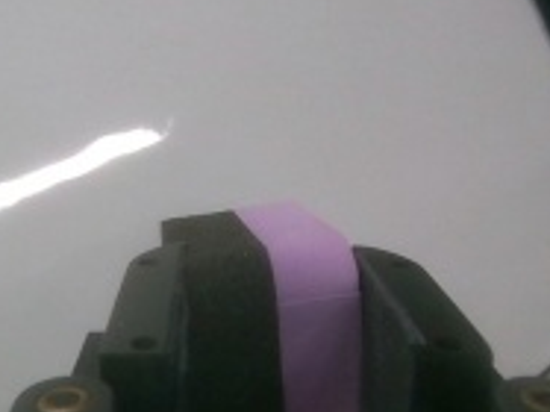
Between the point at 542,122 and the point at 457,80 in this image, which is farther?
the point at 542,122

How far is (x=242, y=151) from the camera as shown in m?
0.25

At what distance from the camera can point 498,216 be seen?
0.31 metres

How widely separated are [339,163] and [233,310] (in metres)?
0.18

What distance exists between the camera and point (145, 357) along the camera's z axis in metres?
0.07

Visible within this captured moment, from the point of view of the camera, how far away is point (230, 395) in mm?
88

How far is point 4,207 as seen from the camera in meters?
0.20

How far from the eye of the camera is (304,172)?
0.26 m

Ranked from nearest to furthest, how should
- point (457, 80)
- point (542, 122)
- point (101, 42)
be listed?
point (101, 42)
point (457, 80)
point (542, 122)

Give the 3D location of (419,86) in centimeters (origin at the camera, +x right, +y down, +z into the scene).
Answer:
(6.5, -5.4, 30.5)

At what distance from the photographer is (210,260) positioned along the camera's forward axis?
0.09 metres

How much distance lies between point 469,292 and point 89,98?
0.18 meters

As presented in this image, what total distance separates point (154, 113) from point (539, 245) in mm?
197

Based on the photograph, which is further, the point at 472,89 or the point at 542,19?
the point at 542,19

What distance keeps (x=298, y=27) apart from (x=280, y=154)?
60 millimetres

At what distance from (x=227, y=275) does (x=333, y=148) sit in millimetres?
183

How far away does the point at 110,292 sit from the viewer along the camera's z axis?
0.672 feet

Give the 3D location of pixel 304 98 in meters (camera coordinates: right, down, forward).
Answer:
(0.011, -0.044, 0.269)

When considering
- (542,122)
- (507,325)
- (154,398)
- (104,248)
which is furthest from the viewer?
(542,122)

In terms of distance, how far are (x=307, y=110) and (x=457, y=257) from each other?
0.304 feet

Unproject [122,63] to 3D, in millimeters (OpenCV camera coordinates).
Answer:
(-56, -51, 231)

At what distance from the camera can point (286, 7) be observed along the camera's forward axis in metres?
0.28

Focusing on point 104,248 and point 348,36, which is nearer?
point 104,248
